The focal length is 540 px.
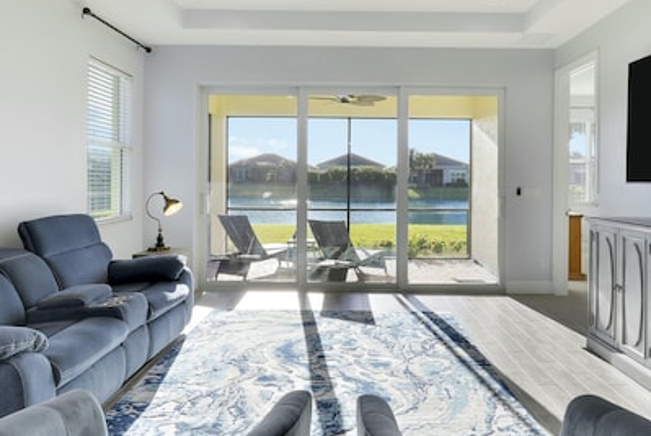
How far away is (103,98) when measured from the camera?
16.6ft

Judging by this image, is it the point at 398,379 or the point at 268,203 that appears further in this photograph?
the point at 268,203

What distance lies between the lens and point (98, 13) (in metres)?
4.63

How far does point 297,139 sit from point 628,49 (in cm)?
327

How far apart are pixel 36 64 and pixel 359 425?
145 inches

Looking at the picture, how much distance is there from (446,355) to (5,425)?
303 cm

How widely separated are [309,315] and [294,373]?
4.59 feet

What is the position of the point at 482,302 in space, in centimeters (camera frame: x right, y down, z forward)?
(157, 84, 539)

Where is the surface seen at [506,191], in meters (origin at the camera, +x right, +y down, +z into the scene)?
(1.98, -0.29, 5.79)

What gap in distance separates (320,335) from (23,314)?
2032mm

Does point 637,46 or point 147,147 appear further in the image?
point 147,147

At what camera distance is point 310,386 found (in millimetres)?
3278

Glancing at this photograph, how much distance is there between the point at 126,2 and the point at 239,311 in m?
2.79

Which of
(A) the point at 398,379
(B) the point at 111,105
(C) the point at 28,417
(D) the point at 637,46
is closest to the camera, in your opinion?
(C) the point at 28,417

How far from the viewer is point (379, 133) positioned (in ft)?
19.2

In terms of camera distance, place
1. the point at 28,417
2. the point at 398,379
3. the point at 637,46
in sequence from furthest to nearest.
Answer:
the point at 637,46, the point at 398,379, the point at 28,417

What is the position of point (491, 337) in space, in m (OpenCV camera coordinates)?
(1.31, 0.93, 4.23)

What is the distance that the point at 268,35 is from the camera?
526 centimetres

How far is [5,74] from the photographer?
3.58m

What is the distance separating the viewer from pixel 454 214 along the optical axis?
591cm

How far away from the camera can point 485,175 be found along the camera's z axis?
5.85 m

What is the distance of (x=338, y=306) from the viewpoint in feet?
17.2

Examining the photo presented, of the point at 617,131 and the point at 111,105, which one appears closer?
the point at 617,131
